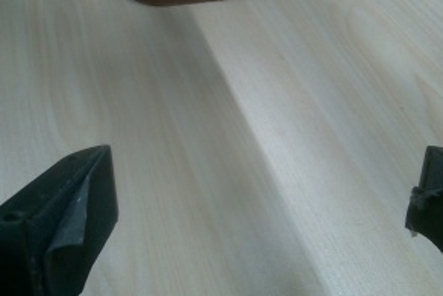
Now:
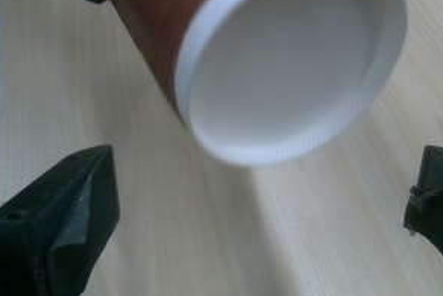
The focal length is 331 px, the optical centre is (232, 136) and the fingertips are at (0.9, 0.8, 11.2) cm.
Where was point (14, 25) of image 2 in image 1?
out of view
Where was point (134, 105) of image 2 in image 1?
[106, 97]
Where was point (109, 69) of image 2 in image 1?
[78, 63]
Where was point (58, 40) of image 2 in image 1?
[23, 43]
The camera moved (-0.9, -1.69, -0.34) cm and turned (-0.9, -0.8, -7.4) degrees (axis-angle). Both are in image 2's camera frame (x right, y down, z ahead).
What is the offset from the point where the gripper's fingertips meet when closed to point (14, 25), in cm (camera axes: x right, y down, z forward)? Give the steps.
Match in image 1: out of view, so can't triangulate
Depth ≈ 22.0 cm
Right of the camera ≈ -14.7 cm
Down from the camera ≈ -7.5 cm
From the fingertips = (right, down, depth) − fingertips = (-14.7, -7.5, 22.0) − (0.9, 0.8, 11.2) = (-15.6, -8.3, 10.8) cm
Would closing now pinch that exact spot? no
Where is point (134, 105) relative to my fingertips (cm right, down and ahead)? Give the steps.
Match in image 1: (106, 97)
Lens distortion: small
Corrected for the turn = (106, 97) rotated by (0.9, 0.8, 7.4) degrees = (117, 76)
Shift in y = 76 − 105 = -29 px
Pixels from centre = 76 − 136 = -60 px
Depth = (focal length × move down − pixels from centre × move ahead) ÷ shift = (331 × (-1.69) − (-60) × (-0.34)) ÷ (-29) = (-559.39 − 20.4) ÷ (-29) = -579.79 ÷ (-29) = 20.0 cm
Right of the camera = (x − centre x) × depth ÷ focal length = (134 − 232) × 20.0 ÷ 331 = -5.9 cm
Down from the camera = (y − centre y) × depth ÷ focal length = (105 − 136) × 20.0 ÷ 331 = -1.9 cm
From the fingertips = (right, down, depth) − fingertips = (-5.9, -1.9, 20.0) − (0.9, 0.8, 11.2) = (-6.8, -2.7, 8.8) cm
Would closing now pinch that exact spot? no
